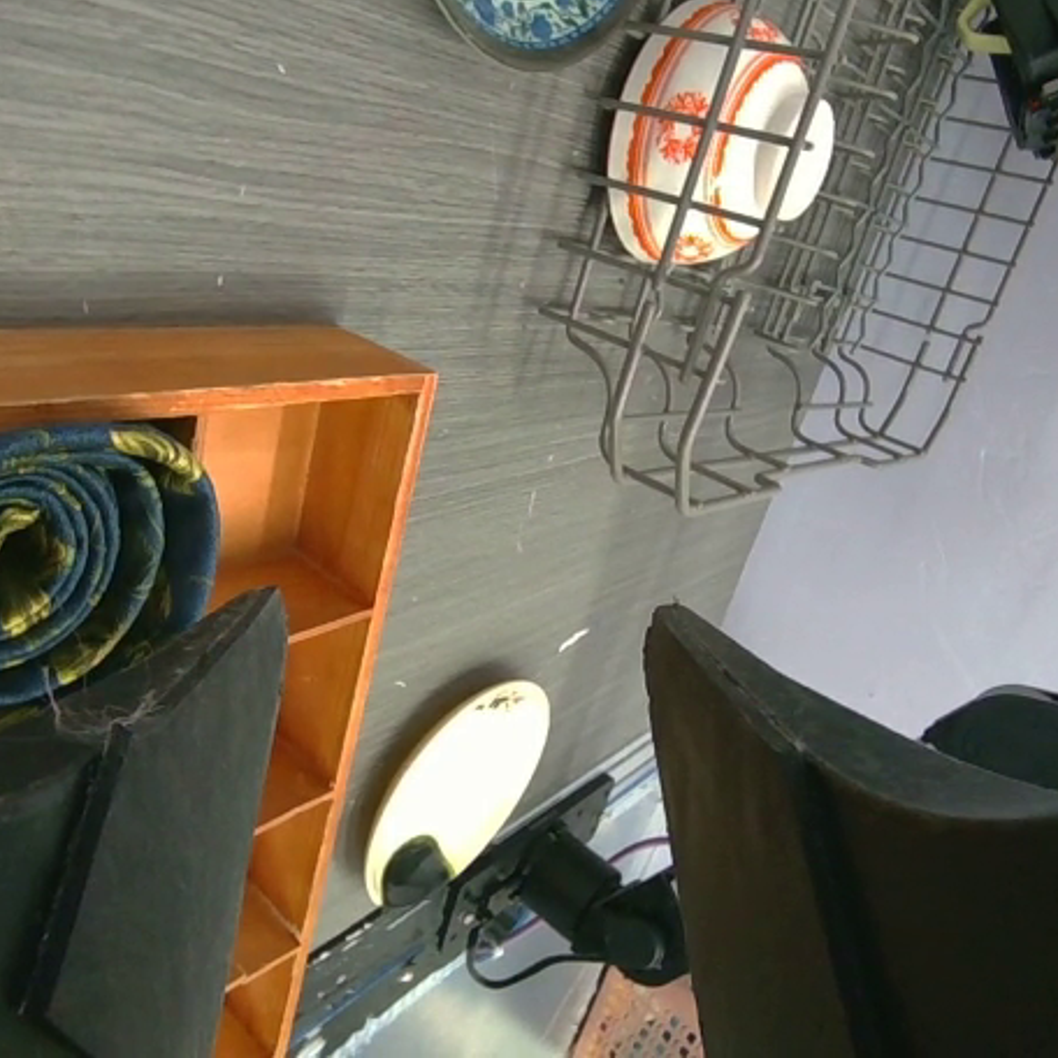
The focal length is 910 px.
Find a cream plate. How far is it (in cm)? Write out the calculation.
Position in the image: (458, 787)
Opposite edges: (383, 905), (524, 681)
Size in pixels = √((524 − 383)² + (905 − 681)²) = 265 px
Actual size ≈ 15.0 cm
Distance = focal length × actual size ÷ size in pixels = 910 × 15.0 ÷ 265 = 51.5 cm
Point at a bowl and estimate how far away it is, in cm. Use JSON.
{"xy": [678, 133], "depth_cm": 36.1}
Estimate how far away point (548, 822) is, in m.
0.681
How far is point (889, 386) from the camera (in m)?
0.750
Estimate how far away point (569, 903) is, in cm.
64.5
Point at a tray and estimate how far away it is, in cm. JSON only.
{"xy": [84, 360], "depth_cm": 22.6}
